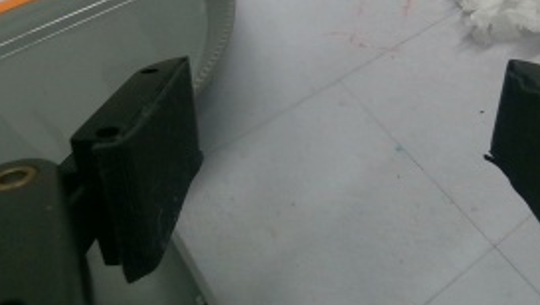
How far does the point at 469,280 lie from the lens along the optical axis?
14.0 centimetres

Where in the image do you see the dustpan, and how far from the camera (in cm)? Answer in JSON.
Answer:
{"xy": [40, 78], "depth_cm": 20.8}

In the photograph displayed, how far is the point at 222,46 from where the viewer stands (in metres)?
0.18

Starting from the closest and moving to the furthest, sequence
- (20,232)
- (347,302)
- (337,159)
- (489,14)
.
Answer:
(20,232) < (347,302) < (337,159) < (489,14)

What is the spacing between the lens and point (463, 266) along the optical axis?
14.3 cm

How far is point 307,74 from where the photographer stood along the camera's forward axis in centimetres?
19.3

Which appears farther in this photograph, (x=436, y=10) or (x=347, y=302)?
(x=436, y=10)

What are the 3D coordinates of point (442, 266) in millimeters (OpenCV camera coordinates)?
(59, 39, 144)

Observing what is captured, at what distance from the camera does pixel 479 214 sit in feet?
0.49

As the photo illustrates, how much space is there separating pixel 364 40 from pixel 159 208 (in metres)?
0.14

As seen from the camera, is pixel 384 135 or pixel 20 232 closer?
pixel 20 232

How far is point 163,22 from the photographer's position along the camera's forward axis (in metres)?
0.22

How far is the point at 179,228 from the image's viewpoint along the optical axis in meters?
0.16

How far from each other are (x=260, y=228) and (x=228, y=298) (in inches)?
1.01

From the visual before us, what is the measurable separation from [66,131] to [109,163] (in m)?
0.13

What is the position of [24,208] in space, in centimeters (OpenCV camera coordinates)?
(-3.7, 0.8, 7.0)

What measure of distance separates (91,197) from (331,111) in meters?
0.12

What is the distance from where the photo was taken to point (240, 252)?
0.512 feet
